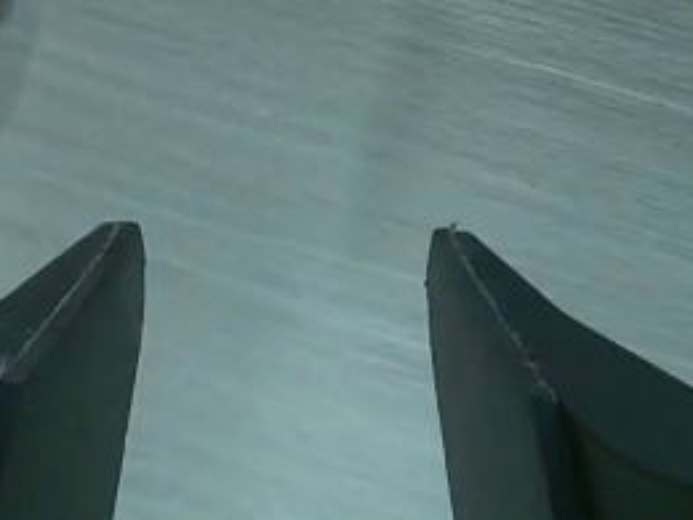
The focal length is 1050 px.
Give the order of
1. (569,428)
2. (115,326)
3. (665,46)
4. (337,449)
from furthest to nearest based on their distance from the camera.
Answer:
1. (337,449)
2. (665,46)
3. (115,326)
4. (569,428)

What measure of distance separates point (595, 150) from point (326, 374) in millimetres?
105

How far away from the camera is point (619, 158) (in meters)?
0.308

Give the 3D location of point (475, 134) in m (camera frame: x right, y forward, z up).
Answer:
(0.038, 0.310, 0.037)

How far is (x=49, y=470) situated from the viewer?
0.098m

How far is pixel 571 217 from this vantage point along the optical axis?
12.27 inches

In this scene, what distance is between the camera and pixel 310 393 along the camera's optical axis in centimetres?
32.5

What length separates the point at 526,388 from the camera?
9.1 centimetres

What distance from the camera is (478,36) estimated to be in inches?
12.01

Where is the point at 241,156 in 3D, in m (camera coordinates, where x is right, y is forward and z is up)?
(-0.032, 0.316, 0.032)

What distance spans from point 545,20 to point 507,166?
0.044m

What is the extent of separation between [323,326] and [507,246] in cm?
6.0

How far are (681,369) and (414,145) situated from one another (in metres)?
0.102

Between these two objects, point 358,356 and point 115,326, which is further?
point 358,356

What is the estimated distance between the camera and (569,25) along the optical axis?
303mm

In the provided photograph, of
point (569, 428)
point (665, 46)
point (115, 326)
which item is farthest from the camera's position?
point (665, 46)

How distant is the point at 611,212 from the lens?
311mm

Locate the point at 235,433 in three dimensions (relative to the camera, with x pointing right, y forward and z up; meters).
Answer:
(-0.034, 0.329, -0.052)

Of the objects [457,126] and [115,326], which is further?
[457,126]

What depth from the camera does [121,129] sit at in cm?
31.7

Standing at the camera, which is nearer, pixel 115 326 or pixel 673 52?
pixel 115 326

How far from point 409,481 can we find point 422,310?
0.052 metres

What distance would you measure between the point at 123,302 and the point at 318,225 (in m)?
0.184
